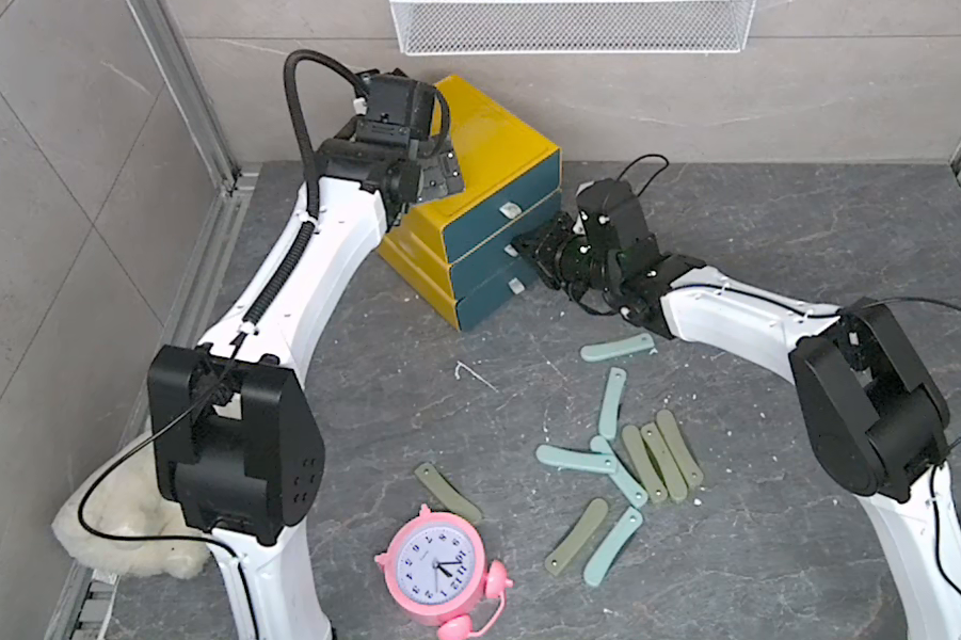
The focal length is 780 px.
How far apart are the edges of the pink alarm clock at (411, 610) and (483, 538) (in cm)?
9.9
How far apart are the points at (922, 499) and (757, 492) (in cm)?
31.8
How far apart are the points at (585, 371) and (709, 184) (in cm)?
39.2
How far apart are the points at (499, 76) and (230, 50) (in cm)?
38.2
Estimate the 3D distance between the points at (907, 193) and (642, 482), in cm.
63.9
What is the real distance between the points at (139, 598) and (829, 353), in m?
0.76
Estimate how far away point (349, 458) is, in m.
0.93
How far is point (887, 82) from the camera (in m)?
1.15
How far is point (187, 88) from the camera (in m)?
1.12
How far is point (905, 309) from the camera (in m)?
1.07
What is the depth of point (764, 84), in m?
1.15
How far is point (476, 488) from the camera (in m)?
0.90
